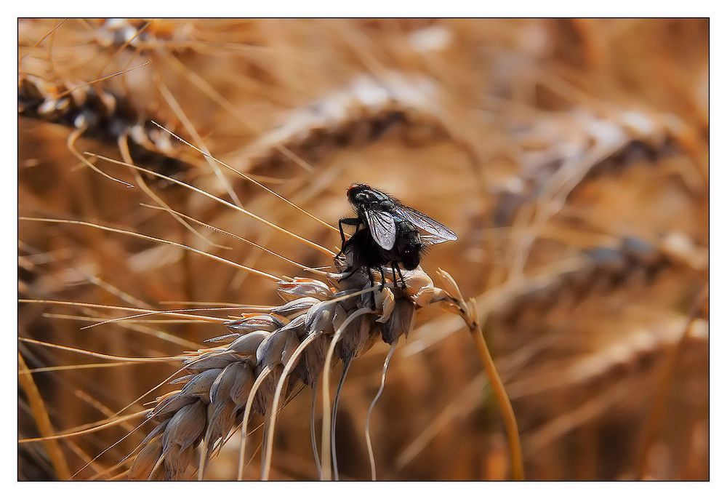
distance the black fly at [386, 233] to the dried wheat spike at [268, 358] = 16 millimetres.
